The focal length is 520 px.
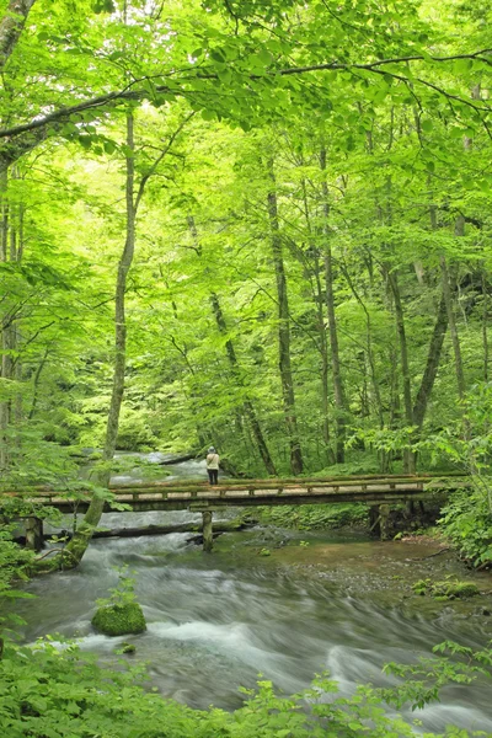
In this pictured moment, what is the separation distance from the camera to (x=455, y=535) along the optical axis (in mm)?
12203

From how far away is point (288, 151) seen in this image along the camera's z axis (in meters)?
17.9

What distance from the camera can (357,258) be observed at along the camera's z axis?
19609mm

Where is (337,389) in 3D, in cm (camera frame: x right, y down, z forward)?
(310, 69, 1750)

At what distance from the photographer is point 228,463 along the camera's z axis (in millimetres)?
22797

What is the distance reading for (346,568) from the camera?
1204 cm

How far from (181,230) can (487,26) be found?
38.1ft

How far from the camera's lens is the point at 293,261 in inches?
731

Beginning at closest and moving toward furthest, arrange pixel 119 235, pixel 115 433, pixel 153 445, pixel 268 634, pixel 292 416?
pixel 268 634, pixel 115 433, pixel 119 235, pixel 292 416, pixel 153 445

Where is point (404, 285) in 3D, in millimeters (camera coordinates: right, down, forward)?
(8038, -4222, 26344)

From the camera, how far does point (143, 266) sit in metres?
15.6

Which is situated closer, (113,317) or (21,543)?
(113,317)

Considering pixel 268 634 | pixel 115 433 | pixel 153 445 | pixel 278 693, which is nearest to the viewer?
pixel 278 693

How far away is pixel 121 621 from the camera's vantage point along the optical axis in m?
8.42

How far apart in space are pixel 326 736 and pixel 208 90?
4.53 metres

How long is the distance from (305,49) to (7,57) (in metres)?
2.35

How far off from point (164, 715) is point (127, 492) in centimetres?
1069

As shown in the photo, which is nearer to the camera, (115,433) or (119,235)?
(115,433)

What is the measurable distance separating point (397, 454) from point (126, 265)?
1358cm

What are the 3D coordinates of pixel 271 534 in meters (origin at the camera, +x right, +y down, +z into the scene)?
(0.76, 5.01, 15.70)

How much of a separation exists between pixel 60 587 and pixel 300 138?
32.8ft

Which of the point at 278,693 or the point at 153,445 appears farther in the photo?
the point at 153,445

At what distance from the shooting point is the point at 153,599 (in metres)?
10.6
